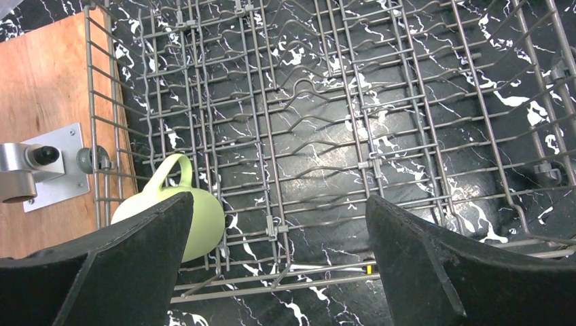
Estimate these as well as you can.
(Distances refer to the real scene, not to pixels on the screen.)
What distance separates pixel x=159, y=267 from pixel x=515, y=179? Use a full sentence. In the real scene, pixel x=159, y=267 and pixel x=515, y=179 are separated by 14.3 inches, point to point.
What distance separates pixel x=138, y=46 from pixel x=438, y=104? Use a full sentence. In the real scene, pixel x=138, y=46 and pixel x=438, y=104 are separated by 16.0 inches, point to point.
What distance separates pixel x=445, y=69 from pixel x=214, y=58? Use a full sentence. In the real scene, pixel x=445, y=69 and pixel x=214, y=58 are separated by 11.3 inches, point to point.
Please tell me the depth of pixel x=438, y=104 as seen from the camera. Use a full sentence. Pixel x=438, y=104 is at a depth of 13.3 inches.
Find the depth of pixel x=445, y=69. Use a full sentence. The range from the camera to pixel x=445, y=69 is 13.5 inches.
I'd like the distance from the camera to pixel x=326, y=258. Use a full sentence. Seen from the camera, pixel x=326, y=258 lies at a depth of 13.1 inches.
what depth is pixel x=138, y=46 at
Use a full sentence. Looking through the camera, pixel x=138, y=46 is about 16.4 inches away.
